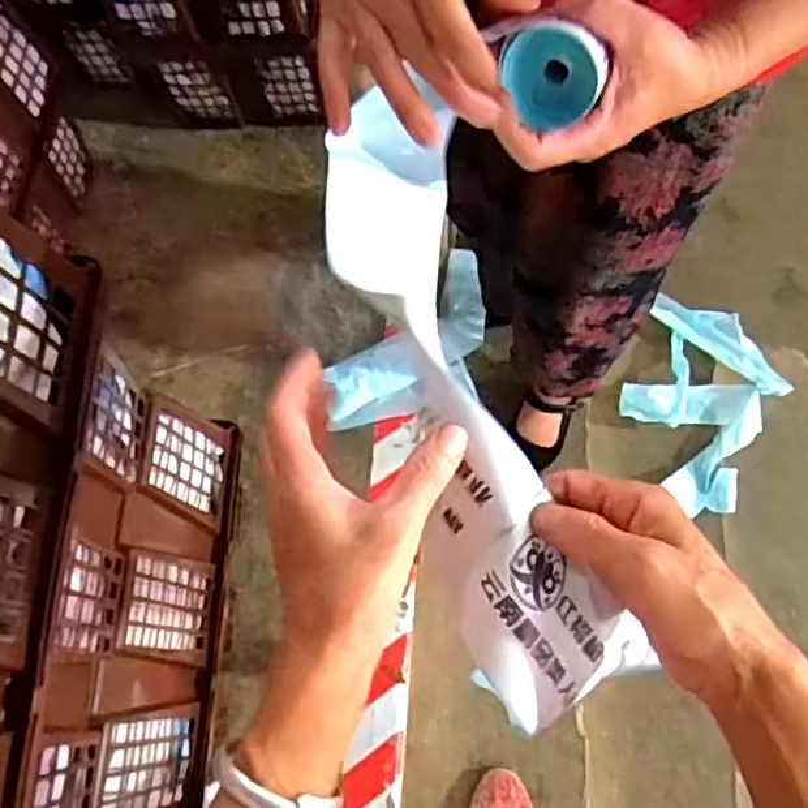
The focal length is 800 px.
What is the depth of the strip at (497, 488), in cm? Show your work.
Edge pixels: (350, 125), (570, 709)
Actual size: about 32.4 cm
Size in pixels = sqrt((570 - 350)^2 + (709 - 125)^2) = 624 px
Depth = focal length * actual size / size in pixels = 800 * 32.4 / 624 = 41.5 cm
